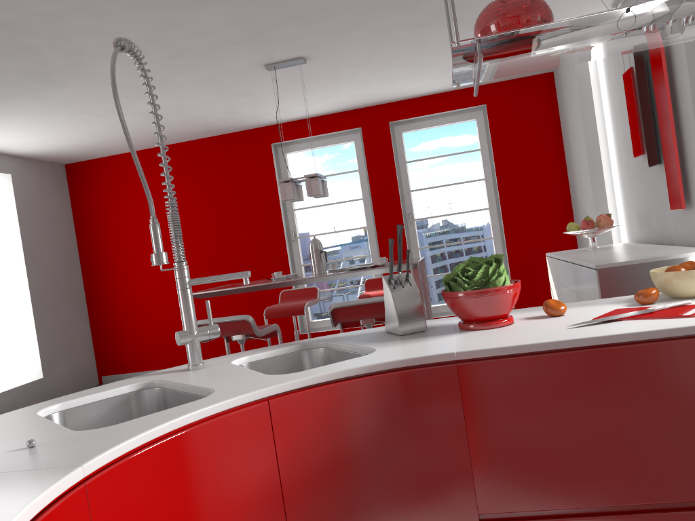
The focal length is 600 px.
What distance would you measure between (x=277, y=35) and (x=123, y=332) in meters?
4.37

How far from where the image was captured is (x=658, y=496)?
137cm

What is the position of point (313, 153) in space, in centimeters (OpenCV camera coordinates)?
(-37, -117, 659)

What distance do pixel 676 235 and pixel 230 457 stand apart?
3552mm

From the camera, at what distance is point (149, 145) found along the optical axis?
6.66 meters

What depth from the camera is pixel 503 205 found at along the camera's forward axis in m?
6.14

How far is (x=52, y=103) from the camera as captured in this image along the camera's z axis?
4658 millimetres

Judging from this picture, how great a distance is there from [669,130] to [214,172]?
4607mm

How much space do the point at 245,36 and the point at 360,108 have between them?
262cm

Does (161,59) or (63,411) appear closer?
(63,411)

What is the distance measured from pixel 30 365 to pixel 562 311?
599 cm

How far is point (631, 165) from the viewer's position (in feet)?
15.1

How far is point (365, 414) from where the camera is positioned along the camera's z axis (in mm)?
1432

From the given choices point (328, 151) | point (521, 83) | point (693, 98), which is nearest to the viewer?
point (693, 98)

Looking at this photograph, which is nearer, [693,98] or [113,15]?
[693,98]

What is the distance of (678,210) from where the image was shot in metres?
3.77

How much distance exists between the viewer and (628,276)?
3155 millimetres

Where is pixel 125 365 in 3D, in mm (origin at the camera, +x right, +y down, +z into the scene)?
(-2571, 1216, 6982)

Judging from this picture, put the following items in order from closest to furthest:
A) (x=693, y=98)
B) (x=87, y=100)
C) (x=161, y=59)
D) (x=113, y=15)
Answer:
(x=693, y=98)
(x=113, y=15)
(x=161, y=59)
(x=87, y=100)

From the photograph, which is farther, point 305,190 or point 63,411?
point 305,190

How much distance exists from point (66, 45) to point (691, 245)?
3942mm

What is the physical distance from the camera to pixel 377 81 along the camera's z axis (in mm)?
5392

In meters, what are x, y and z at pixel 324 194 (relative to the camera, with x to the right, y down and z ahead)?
(-0.18, -0.50, 4.56)
